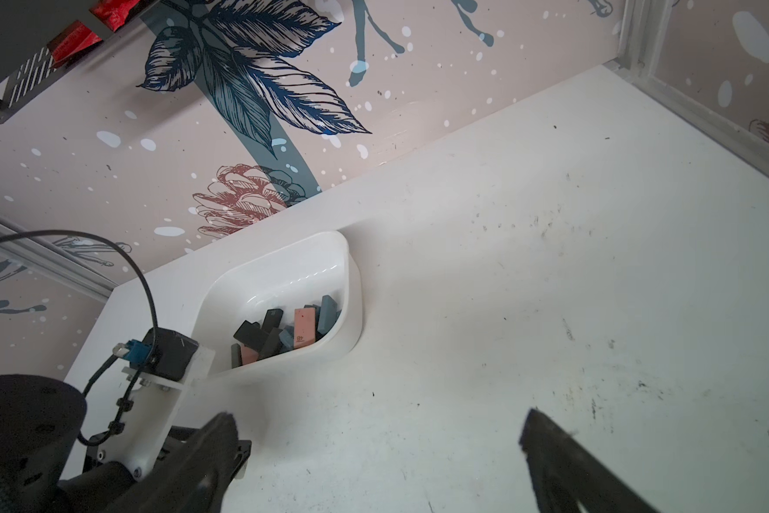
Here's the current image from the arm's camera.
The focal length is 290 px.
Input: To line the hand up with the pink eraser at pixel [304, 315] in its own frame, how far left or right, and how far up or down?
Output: Left by 9.3 centimeters and down by 13.3 centimeters.
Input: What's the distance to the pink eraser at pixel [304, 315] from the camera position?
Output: Around 36.5 centimeters.
